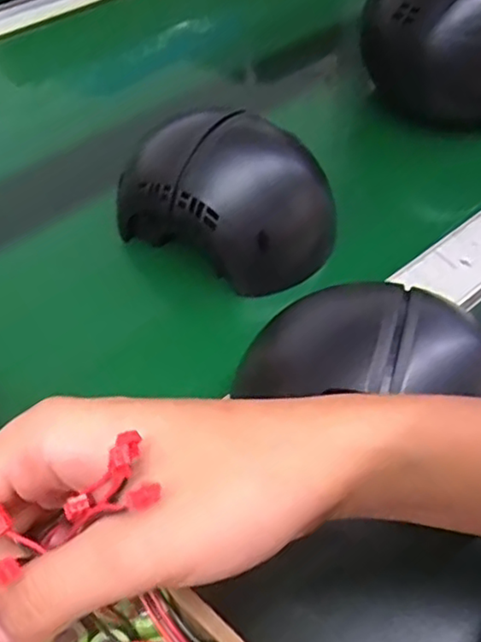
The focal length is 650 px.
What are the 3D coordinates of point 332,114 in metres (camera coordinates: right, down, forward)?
(0.071, -0.159, 0.501)

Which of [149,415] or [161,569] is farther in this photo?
[149,415]

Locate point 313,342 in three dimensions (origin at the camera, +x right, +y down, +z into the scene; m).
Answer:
(0.032, 0.009, 0.284)

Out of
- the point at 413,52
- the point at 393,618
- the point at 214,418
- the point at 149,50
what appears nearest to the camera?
the point at 214,418

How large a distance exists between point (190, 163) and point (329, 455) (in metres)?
0.213

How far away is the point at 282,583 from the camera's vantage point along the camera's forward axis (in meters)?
0.262

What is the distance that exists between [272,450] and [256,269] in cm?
19.3

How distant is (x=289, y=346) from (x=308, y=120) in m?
0.281

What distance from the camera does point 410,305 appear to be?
27.0cm

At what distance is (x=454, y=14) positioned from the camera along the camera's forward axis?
1.294 feet

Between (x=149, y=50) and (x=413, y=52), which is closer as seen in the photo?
(x=413, y=52)

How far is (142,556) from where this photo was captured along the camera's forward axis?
0.152 m

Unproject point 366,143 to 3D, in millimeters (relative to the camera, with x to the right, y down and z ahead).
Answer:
(97, -137, 497)

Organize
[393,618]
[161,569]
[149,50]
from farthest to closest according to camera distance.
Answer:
[149,50], [393,618], [161,569]

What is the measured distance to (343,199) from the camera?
1.749 ft

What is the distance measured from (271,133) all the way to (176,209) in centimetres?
7.0

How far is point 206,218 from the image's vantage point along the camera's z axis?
33.7 cm

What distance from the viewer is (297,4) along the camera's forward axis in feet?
2.576

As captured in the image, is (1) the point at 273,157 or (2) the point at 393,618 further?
(1) the point at 273,157

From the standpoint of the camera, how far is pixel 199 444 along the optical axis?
0.167m

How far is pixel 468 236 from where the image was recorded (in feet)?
1.250

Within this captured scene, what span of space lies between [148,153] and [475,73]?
221 mm

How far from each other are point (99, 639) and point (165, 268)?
0.238 metres
